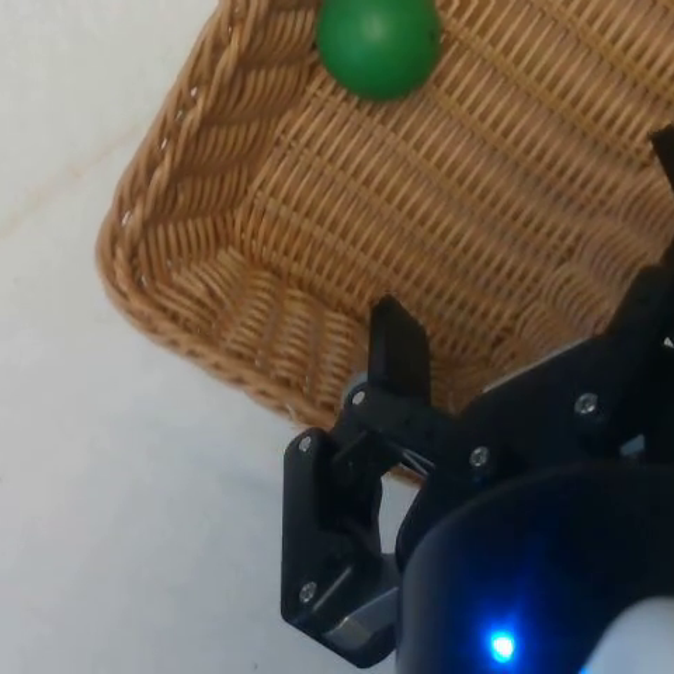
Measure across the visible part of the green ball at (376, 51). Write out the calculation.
Actual size ≈ 4.5 cm
Opposite edges: (318, 51), (440, 51)
Apparent size = 440 - 318 = 122 px
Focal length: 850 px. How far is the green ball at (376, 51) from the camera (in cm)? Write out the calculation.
Distance from the camera = focal length · actual size / apparent size = 850 · 4.5 / 122 = 31.4 cm
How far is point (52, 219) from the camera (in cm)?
38.2
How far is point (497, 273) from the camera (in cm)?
36.6
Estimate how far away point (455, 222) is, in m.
0.357
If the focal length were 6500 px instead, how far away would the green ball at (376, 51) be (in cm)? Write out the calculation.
Distance from the camera = focal length · actual size / apparent size = 6500 · 4.5 / 122 = 239.8 cm
